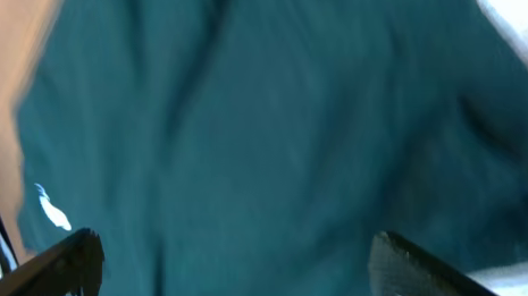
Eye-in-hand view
the dark fabric at 285,104 left/right from fingers: Right: 2 cm
camera depth of the dark fabric at 285,104: 17 cm
